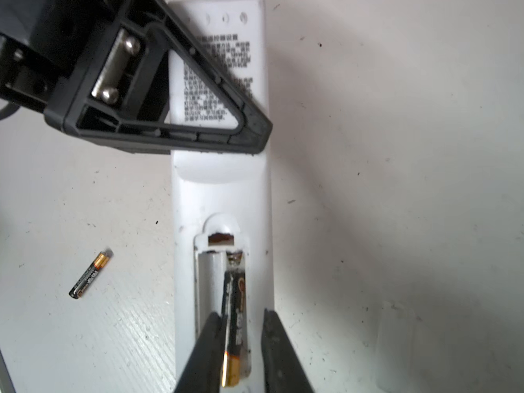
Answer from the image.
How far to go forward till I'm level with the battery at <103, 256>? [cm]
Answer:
Around 13.2 centimetres.
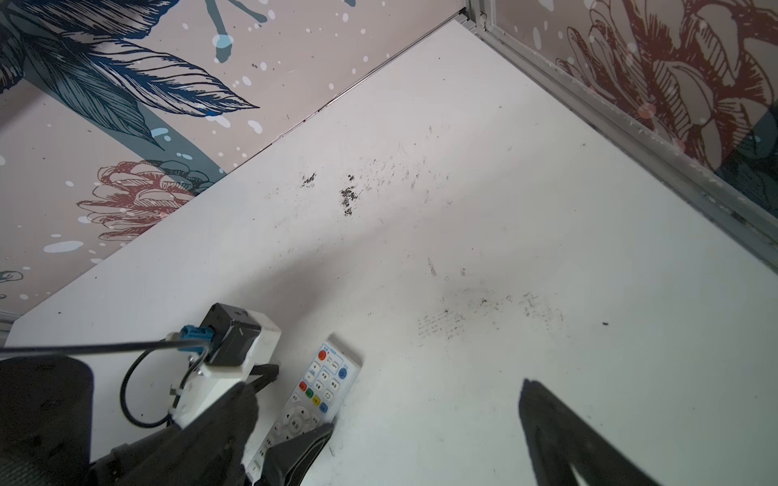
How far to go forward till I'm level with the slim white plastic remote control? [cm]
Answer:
Around 11.5 centimetres.
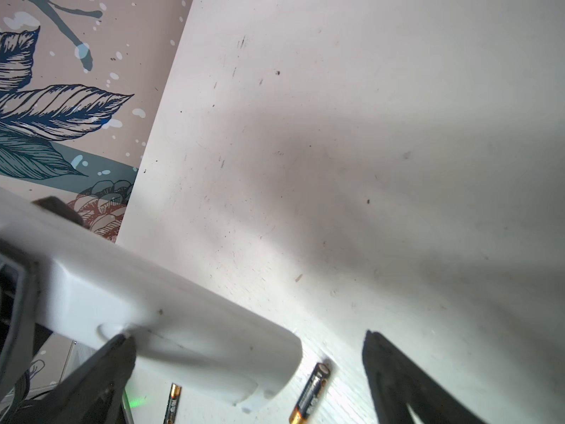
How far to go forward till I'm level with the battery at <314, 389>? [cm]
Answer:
Around 2.8 centimetres.
